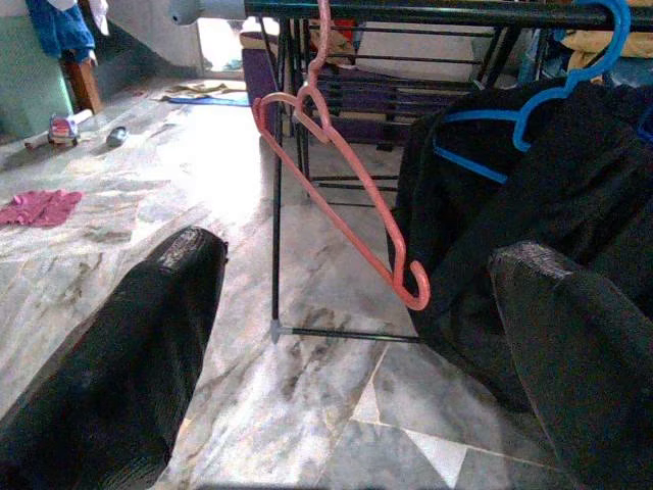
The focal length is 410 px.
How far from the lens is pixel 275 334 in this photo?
101.4cm

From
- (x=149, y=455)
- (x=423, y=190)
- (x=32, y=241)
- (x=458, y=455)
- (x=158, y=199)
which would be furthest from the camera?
(x=158, y=199)

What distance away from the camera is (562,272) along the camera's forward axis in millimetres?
78

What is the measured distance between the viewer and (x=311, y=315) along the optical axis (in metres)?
1.088

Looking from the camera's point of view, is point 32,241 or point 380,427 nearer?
point 380,427

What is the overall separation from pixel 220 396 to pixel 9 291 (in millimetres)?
695

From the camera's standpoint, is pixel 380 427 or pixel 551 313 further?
pixel 380 427

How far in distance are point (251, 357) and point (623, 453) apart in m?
0.977

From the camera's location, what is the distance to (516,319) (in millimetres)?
90

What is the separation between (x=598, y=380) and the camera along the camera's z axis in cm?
6.6

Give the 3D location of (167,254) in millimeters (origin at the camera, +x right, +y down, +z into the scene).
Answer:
(-31, 2, 79)

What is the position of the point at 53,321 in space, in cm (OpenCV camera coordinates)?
(-69.5, 19.8, 104.2)

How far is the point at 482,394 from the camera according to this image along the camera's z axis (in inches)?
36.50

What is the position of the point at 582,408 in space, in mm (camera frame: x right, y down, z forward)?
(43, 28, 70)

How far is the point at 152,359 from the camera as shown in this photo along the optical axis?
0.064 metres

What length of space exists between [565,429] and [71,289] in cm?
129.3

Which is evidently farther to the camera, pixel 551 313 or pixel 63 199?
pixel 63 199

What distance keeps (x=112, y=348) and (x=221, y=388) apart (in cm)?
93.7

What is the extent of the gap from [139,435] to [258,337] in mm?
998

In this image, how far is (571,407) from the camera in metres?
0.072

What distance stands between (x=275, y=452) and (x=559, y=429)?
2.780ft

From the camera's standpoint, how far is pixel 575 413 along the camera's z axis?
0.071 m

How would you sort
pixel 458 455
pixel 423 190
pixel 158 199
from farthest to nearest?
pixel 158 199 → pixel 458 455 → pixel 423 190
